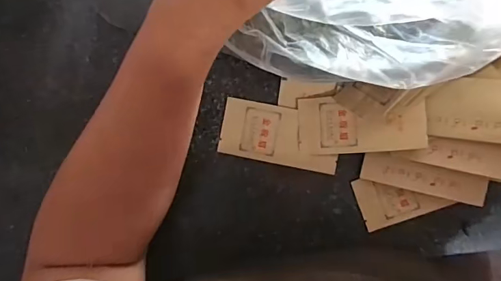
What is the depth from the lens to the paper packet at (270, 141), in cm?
38.1
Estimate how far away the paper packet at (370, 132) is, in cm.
36.5
